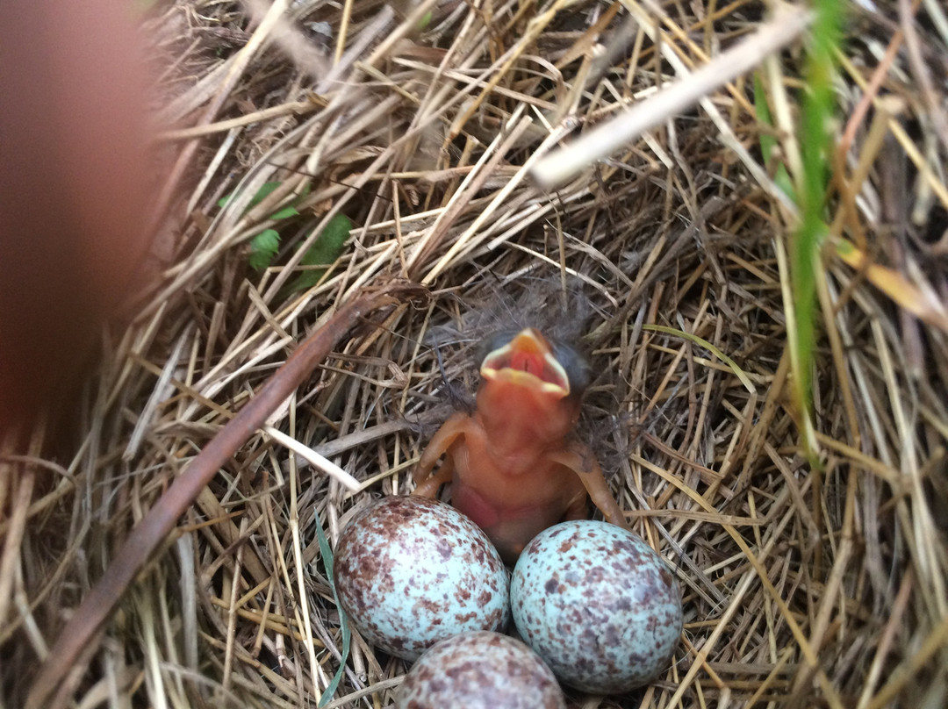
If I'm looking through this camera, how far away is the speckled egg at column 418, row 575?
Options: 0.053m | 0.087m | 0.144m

0.087m

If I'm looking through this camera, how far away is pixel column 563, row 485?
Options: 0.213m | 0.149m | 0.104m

0.104m

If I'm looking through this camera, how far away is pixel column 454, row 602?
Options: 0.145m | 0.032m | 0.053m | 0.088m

0.088m

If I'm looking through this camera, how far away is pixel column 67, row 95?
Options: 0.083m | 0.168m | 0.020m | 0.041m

0.083m

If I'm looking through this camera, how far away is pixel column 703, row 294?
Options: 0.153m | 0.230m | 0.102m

0.102m

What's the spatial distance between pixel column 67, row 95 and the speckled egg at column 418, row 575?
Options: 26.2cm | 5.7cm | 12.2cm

5.7cm

